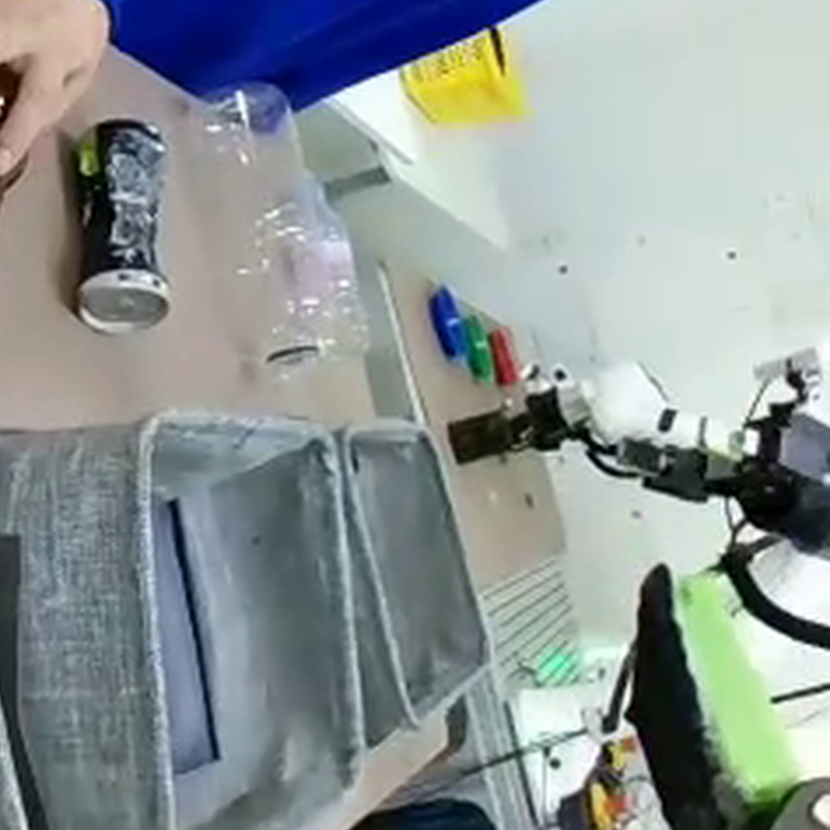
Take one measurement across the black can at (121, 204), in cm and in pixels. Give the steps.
Real size ≈ 13.1 cm
Edges: (119, 120), (124, 330)
Apparent size = sqrt((124 - 119)^2 + (330 - 120)^2) = 210 px
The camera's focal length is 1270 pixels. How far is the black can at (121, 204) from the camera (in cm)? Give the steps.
Distance = focal length * real size / apparent size = 1270 * 13.1 / 210 = 79.2 cm
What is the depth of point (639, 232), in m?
3.320
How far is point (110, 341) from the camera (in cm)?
77.9
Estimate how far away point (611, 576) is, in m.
3.203
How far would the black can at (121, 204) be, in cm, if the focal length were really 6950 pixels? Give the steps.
Distance = focal length * real size / apparent size = 6950 * 13.1 / 210 = 433.5 cm
